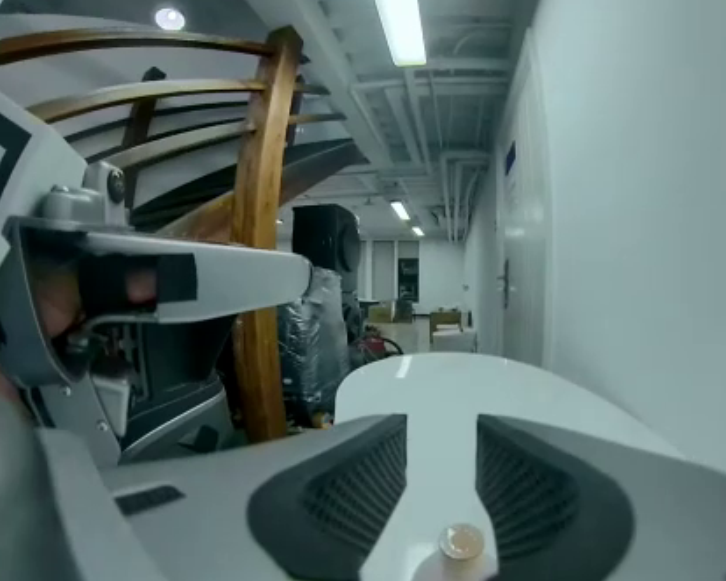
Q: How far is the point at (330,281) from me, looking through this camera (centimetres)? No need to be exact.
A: The depth is 117 centimetres.
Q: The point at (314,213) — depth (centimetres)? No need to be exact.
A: About 139 centimetres from the camera.
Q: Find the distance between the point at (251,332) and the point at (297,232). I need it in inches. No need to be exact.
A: Somewhere around 30 inches.
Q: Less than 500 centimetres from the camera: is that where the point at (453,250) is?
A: Yes
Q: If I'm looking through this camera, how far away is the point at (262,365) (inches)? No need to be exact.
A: About 33 inches from the camera.
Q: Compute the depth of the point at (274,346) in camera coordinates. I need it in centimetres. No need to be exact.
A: Approximately 88 centimetres.
